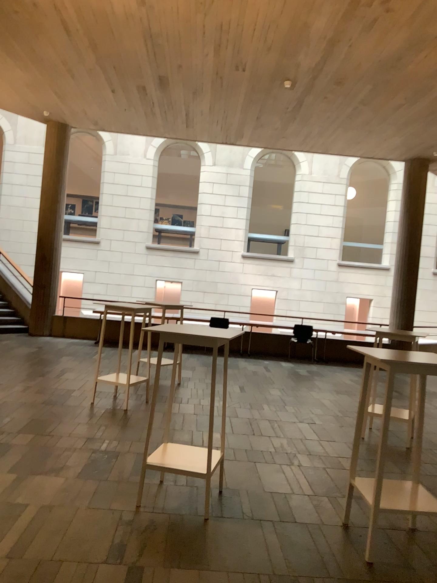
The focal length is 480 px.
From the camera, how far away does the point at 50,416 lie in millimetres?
4781

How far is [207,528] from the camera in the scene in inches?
116

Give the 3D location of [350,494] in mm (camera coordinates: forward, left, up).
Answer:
(3291, -891, -1389)

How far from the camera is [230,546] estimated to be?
2.79m

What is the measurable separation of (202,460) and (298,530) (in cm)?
76

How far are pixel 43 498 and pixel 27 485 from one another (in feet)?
0.82

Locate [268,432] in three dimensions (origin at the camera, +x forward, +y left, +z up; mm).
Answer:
(4926, -500, -1454)

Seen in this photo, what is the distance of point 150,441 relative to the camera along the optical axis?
14.5ft

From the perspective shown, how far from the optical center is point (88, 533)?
2783mm

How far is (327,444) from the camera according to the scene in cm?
473

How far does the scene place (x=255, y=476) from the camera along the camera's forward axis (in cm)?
384

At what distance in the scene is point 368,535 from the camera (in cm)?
269

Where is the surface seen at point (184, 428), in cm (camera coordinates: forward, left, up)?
(486, 35, -139)

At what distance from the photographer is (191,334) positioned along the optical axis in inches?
129
